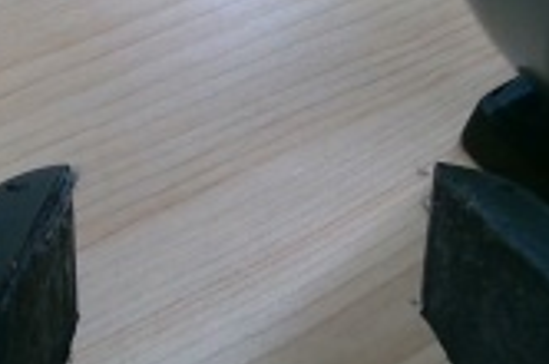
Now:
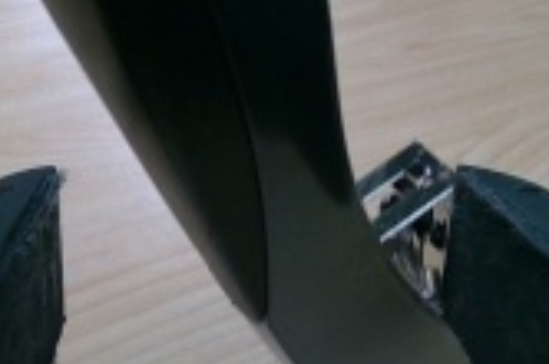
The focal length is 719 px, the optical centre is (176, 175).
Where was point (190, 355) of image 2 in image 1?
[290, 70]
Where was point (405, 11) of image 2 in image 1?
out of view
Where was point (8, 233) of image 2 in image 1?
on the gripper
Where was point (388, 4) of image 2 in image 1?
out of view
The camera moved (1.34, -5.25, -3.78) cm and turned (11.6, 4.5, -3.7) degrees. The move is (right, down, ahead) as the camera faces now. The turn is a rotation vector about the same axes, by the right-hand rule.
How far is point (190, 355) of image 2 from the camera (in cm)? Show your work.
Same point in image 1: (290, 70)
Lens distortion: small
With the camera's turn undone = (290, 70) rotated by (-11.6, -4.5, 3.7) degrees = (234, 222)
Parallax in y = 222 - 355 = -133 px
Pixels from centre = 222 - 175 = 47 px
Depth = (focal length * move down - pixels from centre * move ahead) / parallax = (719 * (-5.25) - 47 * (-3.78)) / (-133) = (-3774.75 - (-177.66)) / (-133) = -3597.09 / (-133) = 27.0 cm
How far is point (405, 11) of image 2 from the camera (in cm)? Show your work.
Same point in image 1: out of view, so can't triangulate
Depth by eye ≈ 51.2 cm
